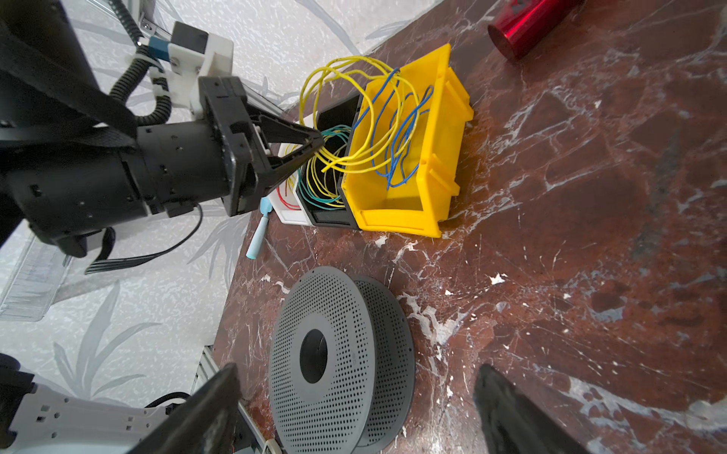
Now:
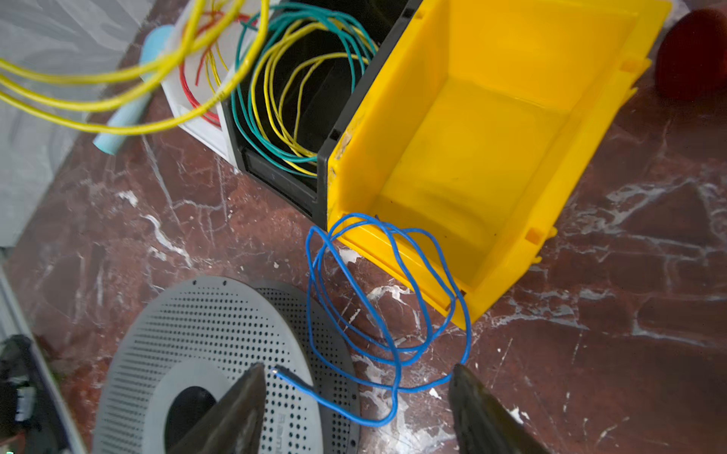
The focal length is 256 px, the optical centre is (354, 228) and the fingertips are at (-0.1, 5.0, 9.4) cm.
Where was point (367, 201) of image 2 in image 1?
[379, 204]
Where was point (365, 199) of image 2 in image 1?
[377, 203]
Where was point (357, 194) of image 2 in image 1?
[368, 200]
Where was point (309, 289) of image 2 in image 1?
[364, 273]
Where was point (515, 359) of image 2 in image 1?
[486, 245]
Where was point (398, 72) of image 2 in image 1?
[360, 133]
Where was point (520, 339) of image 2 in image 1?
[485, 232]
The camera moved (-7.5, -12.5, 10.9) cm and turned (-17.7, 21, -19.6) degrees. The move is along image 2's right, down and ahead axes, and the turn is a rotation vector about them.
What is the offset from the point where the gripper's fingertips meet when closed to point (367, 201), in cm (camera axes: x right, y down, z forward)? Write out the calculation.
Same point in image 1: (379, 204)
Lens distortion: small
Without the rotation = (379, 204) rotated by (17.7, -21, 19.6) degrees = (305, 112)
Parallax in y = 112 − 201 = -89 px
Pixels from centre = 112 − 228 = -116 px
Depth = (focal length × move down − pixels from centre × move ahead) ÷ parallax = (256 × (-12.5) − (-116) × 10.9) ÷ (-89) = (-3200 − (-1264.4)) ÷ (-89) = -1935.6 ÷ (-89) = 21.7 cm
Right of the camera = (x − centre x) × depth ÷ focal length = (367 − 354) × 21.7 ÷ 256 = 1.1 cm
Down from the camera = (y − centre y) × depth ÷ focal length = (201 − 228) × 21.7 ÷ 256 = -2.3 cm
From the fingertips = (right, down, depth) − fingertips = (1.1, -2.3, 21.7) − (-0.1, 5.0, 9.4) = (1.2, -7.3, 12.3) cm
Would the fingertips close on that exact spot? no
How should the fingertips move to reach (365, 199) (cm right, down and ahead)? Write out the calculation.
Same point in image 1: (377, 203)
Lens distortion: small
Without the rotation = (377, 203) rotated by (17.7, -21, 19.6) degrees = (303, 110)
Parallax in y = 110 − 199 = -89 px
Pixels from centre = 110 − 228 = -118 px
Depth = (focal length × move down − pixels from centre × move ahead) ÷ parallax = (256 × (-12.5) − (-118) × 10.9) ÷ (-89) = (-3200 − (-1286.2)) ÷ (-89) = -1913.8 ÷ (-89) = 21.5 cm
Right of the camera = (x − centre x) × depth ÷ focal length = (365 − 354) × 21.5 ÷ 256 = 0.9 cm
Down from the camera = (y − centre y) × depth ÷ focal length = (199 − 228) × 21.5 ÷ 256 = -2.4 cm
From the fingertips = (right, down, depth) − fingertips = (0.9, -2.4, 21.5) − (-0.1, 5.0, 9.4) = (1.0, -7.4, 12.1) cm
Would the fingertips close on that exact spot? no
